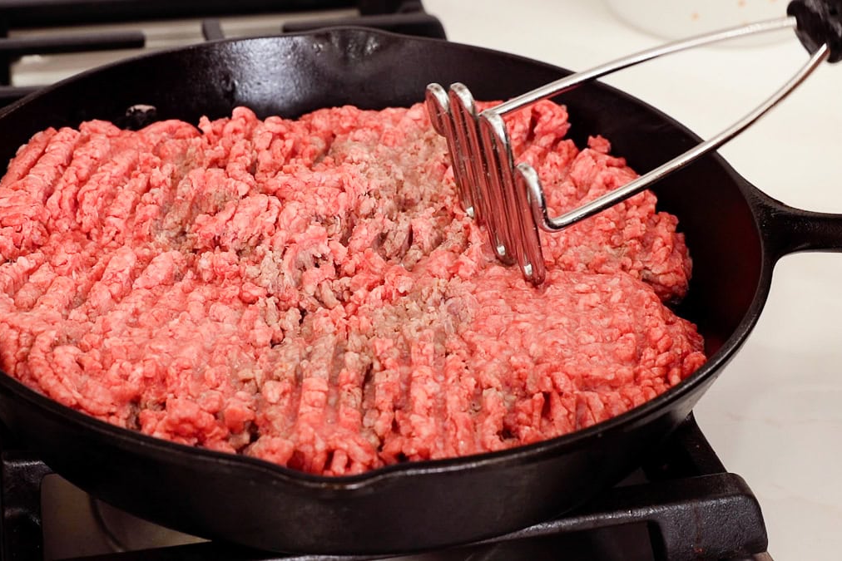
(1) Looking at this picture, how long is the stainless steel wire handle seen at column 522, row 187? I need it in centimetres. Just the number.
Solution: 14.9
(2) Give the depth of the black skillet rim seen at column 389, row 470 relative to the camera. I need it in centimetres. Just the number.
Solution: 46.4
